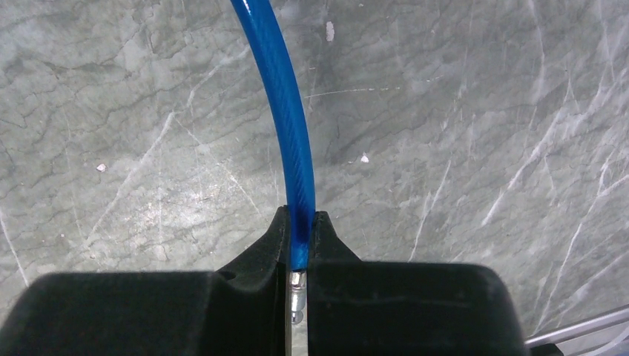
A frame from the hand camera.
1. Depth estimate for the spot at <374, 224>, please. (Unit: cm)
The depth is 19.9 cm.
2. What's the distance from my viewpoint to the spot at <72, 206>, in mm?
The depth is 165 mm.
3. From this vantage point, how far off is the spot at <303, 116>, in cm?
Approximately 11.8 cm.
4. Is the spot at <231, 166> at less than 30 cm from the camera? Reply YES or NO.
YES
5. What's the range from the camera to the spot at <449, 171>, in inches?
About 7.5 in.
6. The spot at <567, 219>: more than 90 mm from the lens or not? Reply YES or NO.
YES
